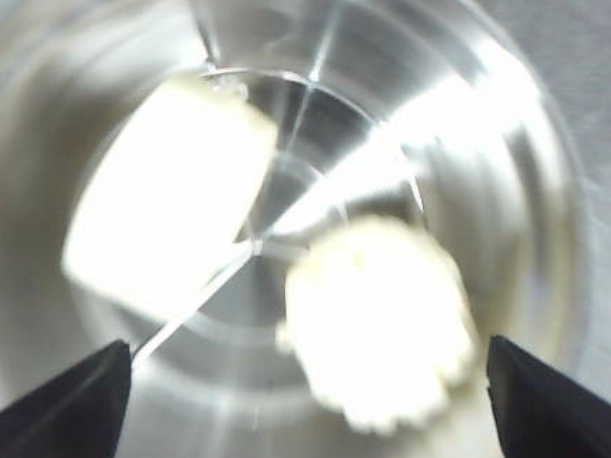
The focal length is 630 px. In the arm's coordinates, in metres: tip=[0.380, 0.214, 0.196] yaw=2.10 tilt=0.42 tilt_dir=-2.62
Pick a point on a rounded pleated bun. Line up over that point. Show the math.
Rounded pleated bun: pixel (384, 323)
Going straight down, the gripper lands at: (310, 324)
Gap right in the image ≈ 0.019 m
Gap up in the image ≈ 0.001 m
Image right, in the arm's axes = (cos(yaw), sin(yaw)) = (cos(2.10), sin(2.10)) = (-0.505, 0.863)
Image up, in the arm's axes = (-sin(yaw), cos(yaw)) = (-0.863, -0.505)
Move = gap right * image right + gap up * image up = 0.019 * (-0.505, 0.863) + 0.001 * (-0.863, -0.505) = (-0.010, 0.016) m
New position = tip + move = (0.380, 0.214) + (-0.010, 0.016) = (0.370, 0.230) m
Length of the move = sqrt((-0.010)^2 + 0.016^2) = 0.019 m
Lined up already (within 0.02 m)? 0.019 < 0.02, so yes
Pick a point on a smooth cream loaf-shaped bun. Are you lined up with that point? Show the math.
Smooth cream loaf-shaped bun: pixel (167, 198)
Going straight down, the gripper lands at: (310, 324)
Gap right in the image ≈ -0.035 m
Gap up in the image ≈ 0.033 m
Image right, in the arm's axes = (cos(yaw), sin(yaw)) = (cos(2.10), sin(2.10)) = (-0.505, 0.863)
Image up, in the arm's axes = (-sin(yaw), cos(yaw)) = (-0.863, -0.505)
Move = gap right * image right + gap up * image up = -0.035 * (-0.505, 0.863) + 0.033 * (-0.863, -0.505) = (-0.011, -0.047) m
New position = tip + move = (0.380, 0.214) + (-0.011, -0.047) = (0.369, 0.167) m
Length of the move = sqrt((-0.011)^2 + (-0.047)^2) = 0.048 m
Lined up (within 0.02 m)? 0.048 >= 0.02, so no
